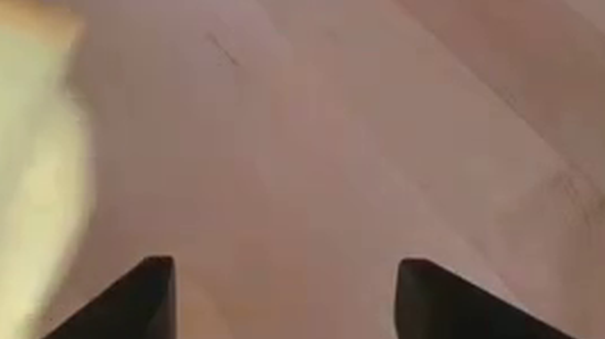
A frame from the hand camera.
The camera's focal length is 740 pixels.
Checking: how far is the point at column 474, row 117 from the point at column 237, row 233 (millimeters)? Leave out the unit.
106

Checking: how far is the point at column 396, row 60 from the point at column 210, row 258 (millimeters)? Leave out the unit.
116

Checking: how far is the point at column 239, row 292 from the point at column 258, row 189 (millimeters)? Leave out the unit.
44

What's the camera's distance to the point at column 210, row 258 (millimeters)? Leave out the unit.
304

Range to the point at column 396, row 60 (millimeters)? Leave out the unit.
322

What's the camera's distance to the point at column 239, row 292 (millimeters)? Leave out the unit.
295

